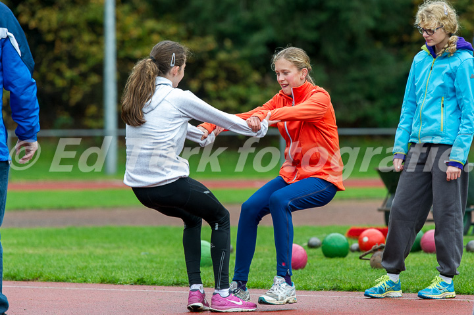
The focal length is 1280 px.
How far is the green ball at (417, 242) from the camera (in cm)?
1543.0
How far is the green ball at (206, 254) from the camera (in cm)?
1428.9
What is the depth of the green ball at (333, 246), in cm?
1507.8
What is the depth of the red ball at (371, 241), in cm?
1537.5
